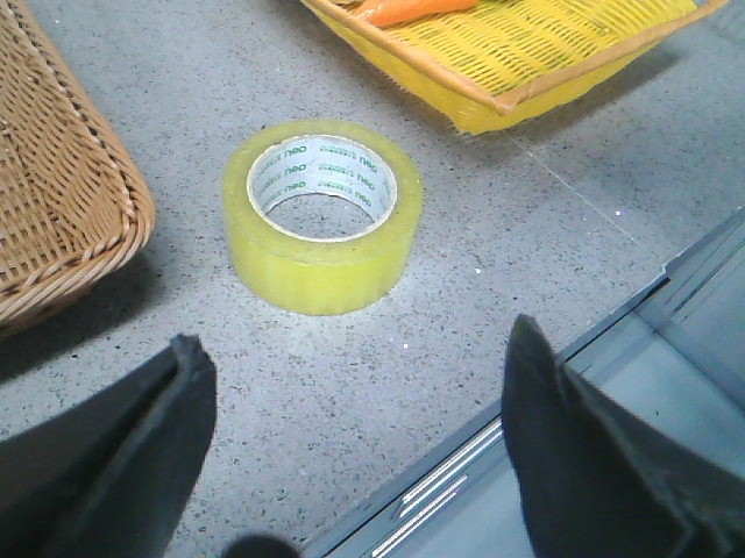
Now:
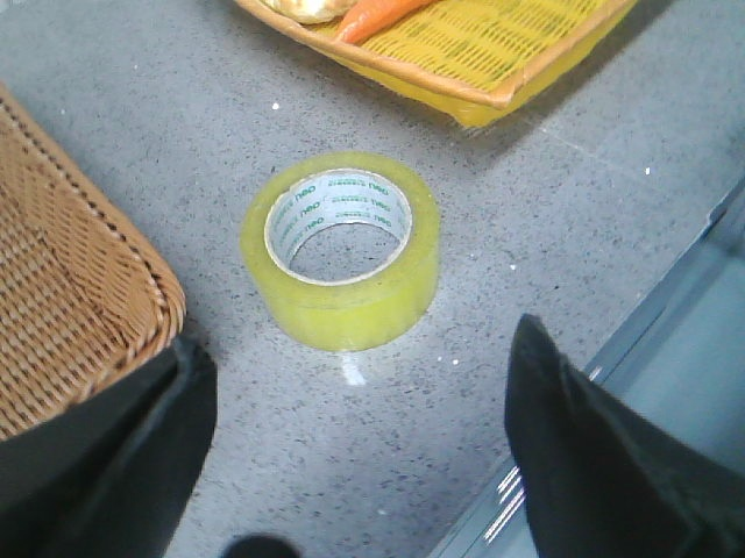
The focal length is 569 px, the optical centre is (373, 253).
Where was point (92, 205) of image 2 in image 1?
[76, 106]
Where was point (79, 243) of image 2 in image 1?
[51, 144]
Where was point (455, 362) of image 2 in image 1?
[406, 346]
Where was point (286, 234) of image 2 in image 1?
[267, 187]
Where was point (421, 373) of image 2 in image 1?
[371, 350]
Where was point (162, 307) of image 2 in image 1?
[130, 217]
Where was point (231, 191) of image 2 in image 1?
[216, 137]
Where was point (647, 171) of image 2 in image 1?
[618, 213]
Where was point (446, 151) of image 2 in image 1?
[435, 151]
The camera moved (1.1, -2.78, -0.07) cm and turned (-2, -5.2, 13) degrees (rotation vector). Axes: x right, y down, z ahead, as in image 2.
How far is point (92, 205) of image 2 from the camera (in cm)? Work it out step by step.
In image 1: (76, 106)
Lens distortion: small
With the camera's turn undone = (76, 106) rotated by (2, 5.2, -13) degrees = (110, 154)
Shift in y = 154 - 205 = -51 px
Pixels from centre = 154 - 253 = -99 px
Depth = (focal length * move down - pixels from centre * move ahead) / shift = (569 * (-2.78) - (-99) * (-0.07)) / (-51) = (-1581.82 - 6.93) / (-51) = -1588.75 / (-51) = 31.2 cm
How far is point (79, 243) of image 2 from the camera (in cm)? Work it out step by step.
In image 1: (51, 144)
Lens distortion: small
With the camera's turn undone = (51, 144) rotated by (2, 5.2, -13) degrees = (97, 196)
Shift in y = 196 - 243 = -47 px
Pixels from centre = 196 - 253 = -57 px
Depth = (focal length * move down - pixels from centre * move ahead) / shift = (569 * (-2.78) - (-57) * (-0.07)) / (-47) = (-1581.82 - 3.99) / (-47) = -1585.81 / (-47) = 33.7 cm
